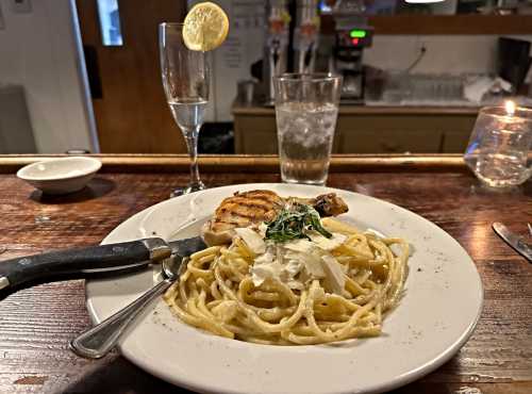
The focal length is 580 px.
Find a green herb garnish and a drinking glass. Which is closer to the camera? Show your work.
Green herb garnish: pixel (295, 224), depth ≈ 49.9 cm
Drinking glass: pixel (184, 93), depth ≈ 65.6 cm
Comparison: 49.9 < 65.6
Closer: green herb garnish
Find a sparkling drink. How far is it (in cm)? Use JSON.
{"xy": [305, 141], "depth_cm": 68.0}
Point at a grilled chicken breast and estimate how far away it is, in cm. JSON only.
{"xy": [260, 212], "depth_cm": 55.3}
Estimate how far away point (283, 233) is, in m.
0.49
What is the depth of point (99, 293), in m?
0.44
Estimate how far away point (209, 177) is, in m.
0.73
